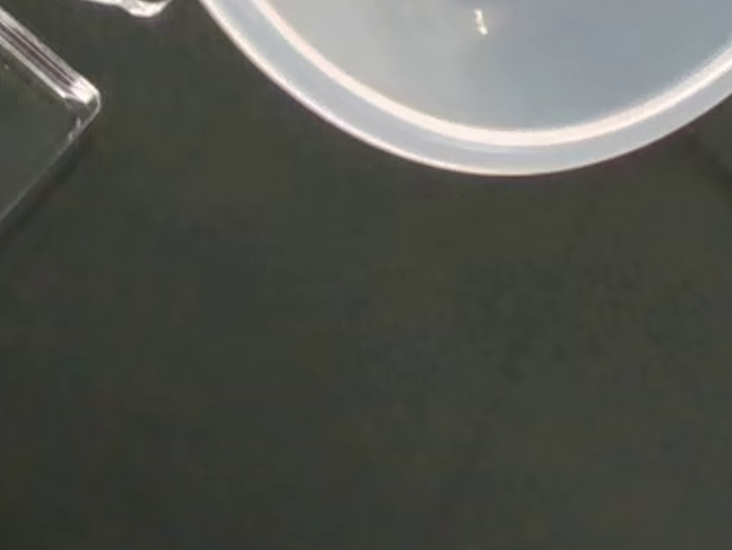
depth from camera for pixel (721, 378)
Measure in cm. 49.7 cm
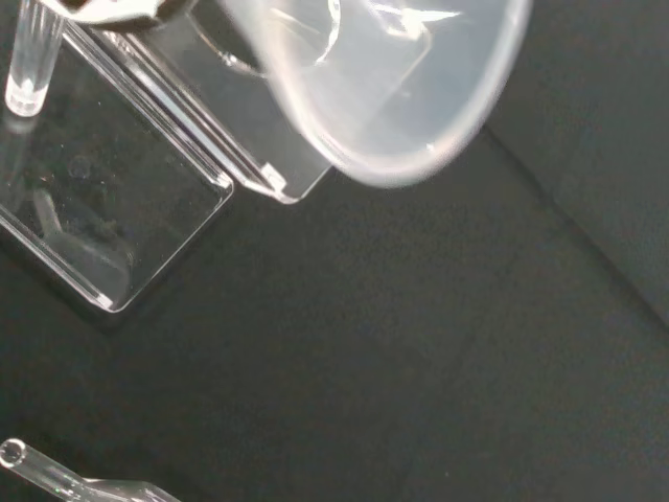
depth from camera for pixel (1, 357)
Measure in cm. 28.7 cm
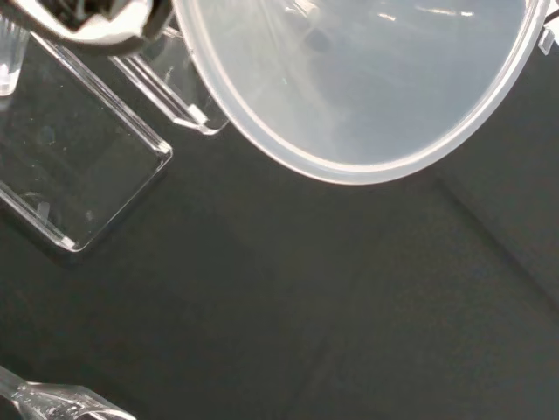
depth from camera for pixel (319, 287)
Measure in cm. 41.1 cm
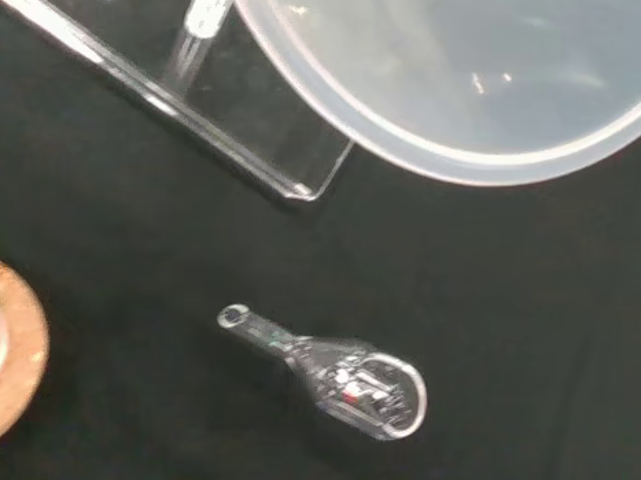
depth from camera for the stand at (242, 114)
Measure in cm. 43.6 cm
